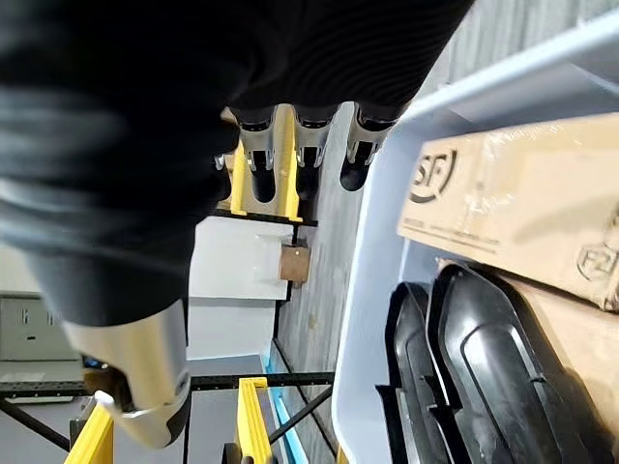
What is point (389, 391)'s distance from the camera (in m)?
0.430

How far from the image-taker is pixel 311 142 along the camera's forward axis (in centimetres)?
14.6

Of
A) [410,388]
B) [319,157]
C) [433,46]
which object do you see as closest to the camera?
[433,46]

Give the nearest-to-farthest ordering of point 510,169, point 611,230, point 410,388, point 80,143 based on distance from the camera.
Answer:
point 80,143, point 611,230, point 510,169, point 410,388

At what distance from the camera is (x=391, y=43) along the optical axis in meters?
0.069

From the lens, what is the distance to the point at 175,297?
6.6cm

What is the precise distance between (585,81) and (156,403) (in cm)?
34.5

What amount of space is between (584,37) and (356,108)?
0.682ft

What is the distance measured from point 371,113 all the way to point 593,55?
0.219 meters

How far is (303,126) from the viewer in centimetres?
13.6

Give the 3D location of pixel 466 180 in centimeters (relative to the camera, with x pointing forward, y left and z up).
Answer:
(33.4, -18.7, 7.2)

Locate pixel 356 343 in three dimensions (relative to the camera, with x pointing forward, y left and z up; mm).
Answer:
(479, -96, -153)

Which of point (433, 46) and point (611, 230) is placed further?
point (611, 230)

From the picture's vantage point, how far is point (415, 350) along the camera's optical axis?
41.5 cm

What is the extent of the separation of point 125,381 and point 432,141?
1.397ft

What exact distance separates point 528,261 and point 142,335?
0.304m

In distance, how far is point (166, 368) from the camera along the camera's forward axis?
0.072 m

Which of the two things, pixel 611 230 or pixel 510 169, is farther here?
pixel 510 169

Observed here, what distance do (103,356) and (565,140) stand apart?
327 millimetres

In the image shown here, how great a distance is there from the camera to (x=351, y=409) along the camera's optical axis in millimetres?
477

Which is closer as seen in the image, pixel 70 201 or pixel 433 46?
pixel 70 201

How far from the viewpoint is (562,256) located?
0.237 m

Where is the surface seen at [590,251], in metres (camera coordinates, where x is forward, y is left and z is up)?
(0.220, -0.214, -0.004)
